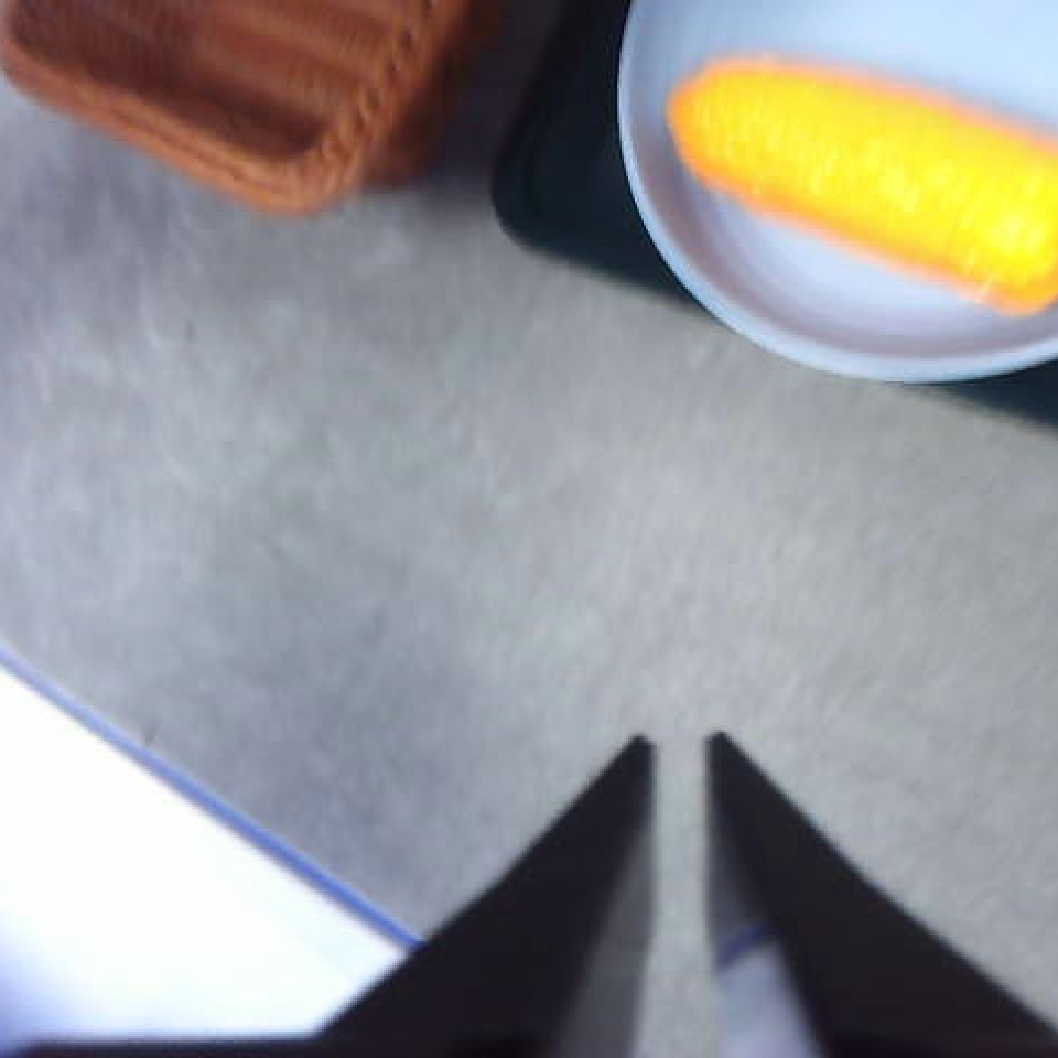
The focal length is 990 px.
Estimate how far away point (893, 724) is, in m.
0.286
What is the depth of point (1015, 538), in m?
0.282
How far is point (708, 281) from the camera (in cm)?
29.8
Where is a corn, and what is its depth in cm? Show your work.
Pixel: (953, 192)
Opposite edges: (862, 245), (925, 90)
Size in the image = √((925 - 862)² + (245 - 90)²) = 167 px
True size ≈ 4.3 cm
Distance = focal length × true size / size in the image = 990 × 4.3 / 167 = 25.5 cm
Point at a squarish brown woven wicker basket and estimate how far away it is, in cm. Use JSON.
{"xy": [276, 100], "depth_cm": 38.7}
